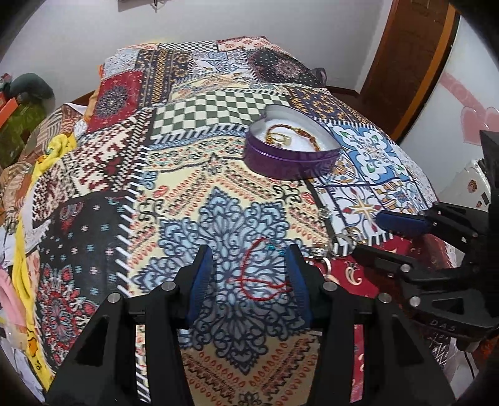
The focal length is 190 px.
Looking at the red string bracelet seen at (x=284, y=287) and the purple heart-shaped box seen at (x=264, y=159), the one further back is the purple heart-shaped box.
